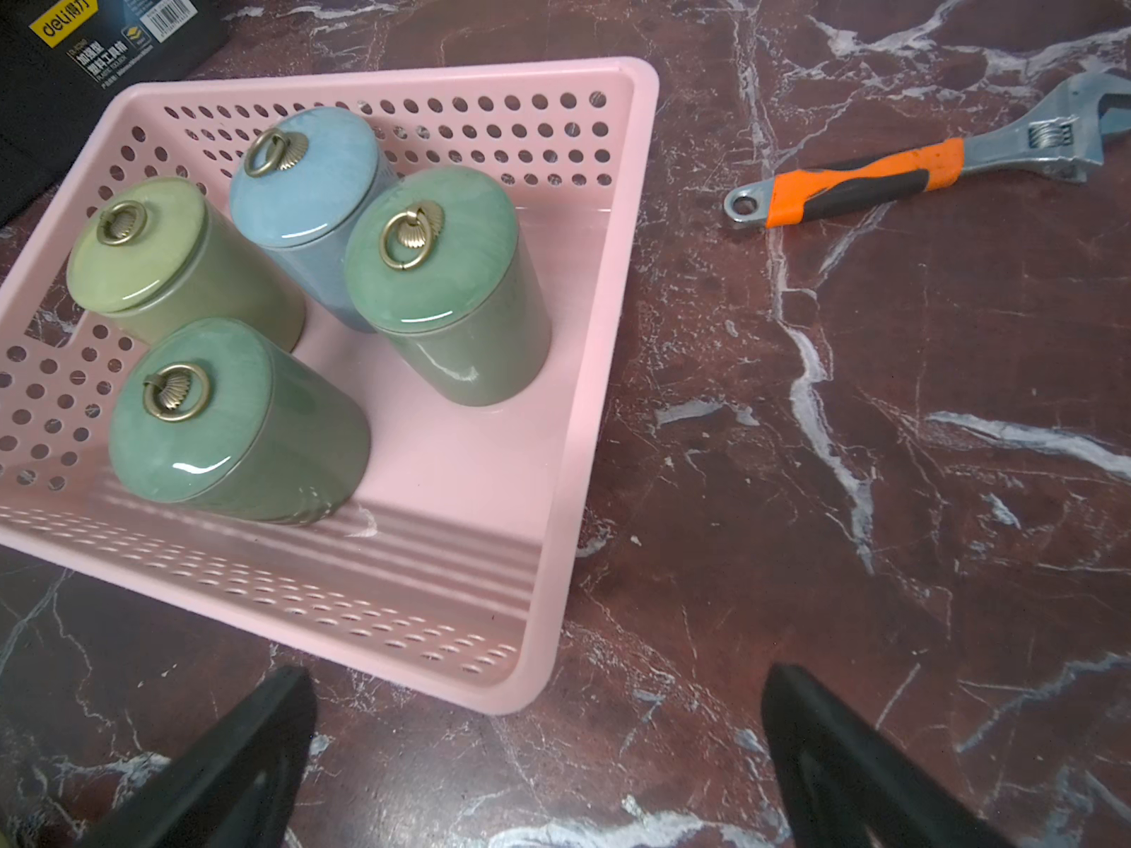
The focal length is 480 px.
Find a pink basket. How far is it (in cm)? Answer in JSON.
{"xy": [417, 587], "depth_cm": 24.5}
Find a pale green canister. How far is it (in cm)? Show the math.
Location: (238, 437)
Edge pixels: (224, 515), (261, 334)
Size in the image = sqrt((261 - 224)^2 + (515 - 334)^2) = 185 px
Real size ≈ 7.7 cm
Depth = focal length * real size / size in the image = 480 * 7.7 / 185 = 20.0 cm
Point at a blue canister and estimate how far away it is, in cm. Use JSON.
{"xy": [314, 172], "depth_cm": 22.2}
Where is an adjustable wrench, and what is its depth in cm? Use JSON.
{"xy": [1091, 110], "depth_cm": 23.7}
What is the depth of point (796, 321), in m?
0.249
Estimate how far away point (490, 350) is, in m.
0.222
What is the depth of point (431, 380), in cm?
25.4
